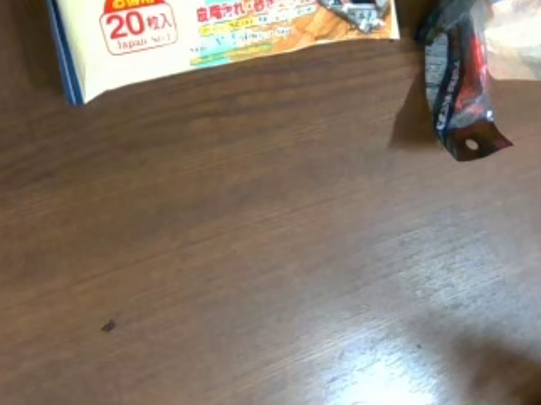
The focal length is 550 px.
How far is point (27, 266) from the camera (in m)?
0.303
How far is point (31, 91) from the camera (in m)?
0.296
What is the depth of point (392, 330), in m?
0.414
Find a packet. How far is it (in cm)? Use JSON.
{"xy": [153, 17], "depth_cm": 29.3}
